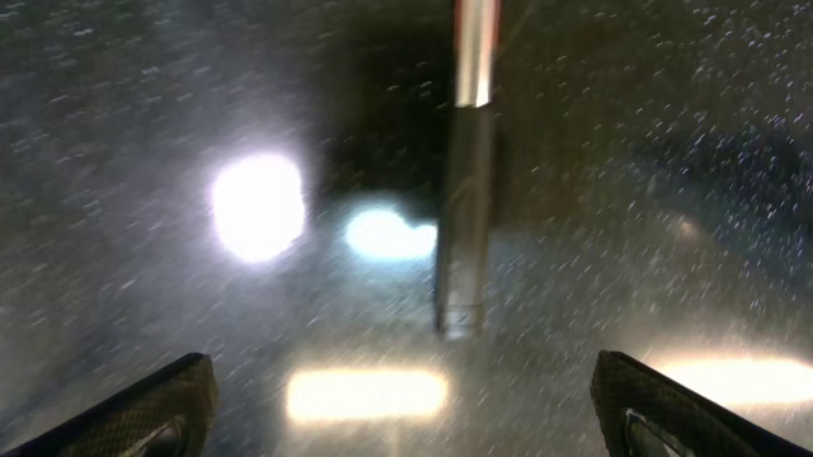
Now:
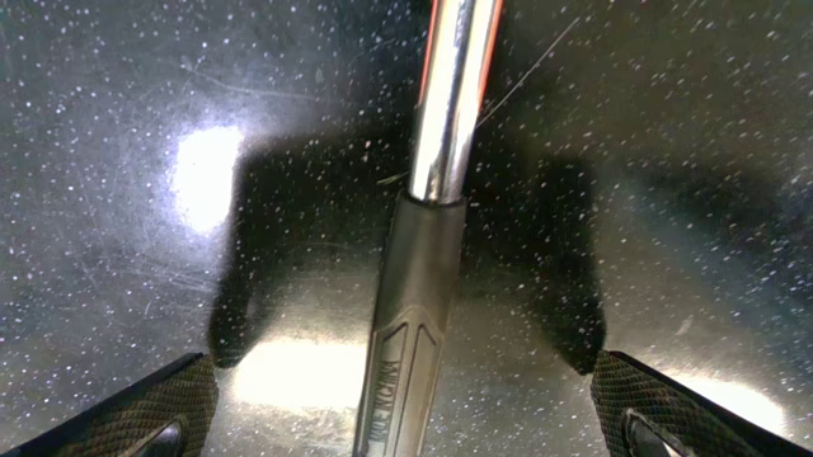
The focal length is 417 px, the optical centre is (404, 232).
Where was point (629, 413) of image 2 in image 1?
on the gripper
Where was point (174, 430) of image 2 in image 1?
on the gripper
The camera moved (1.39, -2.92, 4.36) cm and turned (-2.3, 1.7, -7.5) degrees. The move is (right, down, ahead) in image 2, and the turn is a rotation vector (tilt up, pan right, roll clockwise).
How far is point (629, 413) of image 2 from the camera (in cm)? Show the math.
In image 1: it moves with the camera, so can't triangulate
Depth by eye ≈ 8.2 cm
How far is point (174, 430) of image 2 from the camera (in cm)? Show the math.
In image 1: it moves with the camera, so can't triangulate
Depth by eye ≈ 8.1 cm
